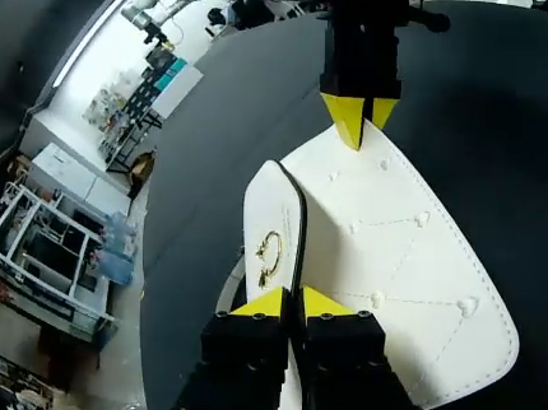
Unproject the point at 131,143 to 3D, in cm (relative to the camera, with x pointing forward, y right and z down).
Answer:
(438.3, -262.5, -110.5)

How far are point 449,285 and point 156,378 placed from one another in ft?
1.169

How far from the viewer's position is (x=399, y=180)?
140mm

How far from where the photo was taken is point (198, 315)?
0.288 metres

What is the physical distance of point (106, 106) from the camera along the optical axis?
4.139m

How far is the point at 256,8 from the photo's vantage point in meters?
3.411

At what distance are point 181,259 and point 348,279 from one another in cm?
30.5

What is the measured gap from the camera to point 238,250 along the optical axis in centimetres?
29.7

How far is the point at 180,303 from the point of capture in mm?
325

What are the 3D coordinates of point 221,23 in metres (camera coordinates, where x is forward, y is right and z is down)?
(3.976, -1.003, -3.225)

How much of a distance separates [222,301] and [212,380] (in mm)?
203

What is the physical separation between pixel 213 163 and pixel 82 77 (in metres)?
5.324

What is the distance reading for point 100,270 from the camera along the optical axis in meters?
2.615

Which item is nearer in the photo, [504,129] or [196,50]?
[504,129]

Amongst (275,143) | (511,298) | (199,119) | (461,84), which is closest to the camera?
(511,298)

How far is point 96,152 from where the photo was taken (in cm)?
429.5

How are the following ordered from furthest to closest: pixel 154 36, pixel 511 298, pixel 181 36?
pixel 181 36 → pixel 154 36 → pixel 511 298

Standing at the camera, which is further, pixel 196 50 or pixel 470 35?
pixel 196 50

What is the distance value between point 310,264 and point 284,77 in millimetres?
426

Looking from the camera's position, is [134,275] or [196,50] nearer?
[134,275]

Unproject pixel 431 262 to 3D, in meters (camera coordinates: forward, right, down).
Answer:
(0.107, 0.072, 0.027)

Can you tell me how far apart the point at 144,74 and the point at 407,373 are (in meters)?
5.220

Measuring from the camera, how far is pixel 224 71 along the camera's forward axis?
93.0 cm
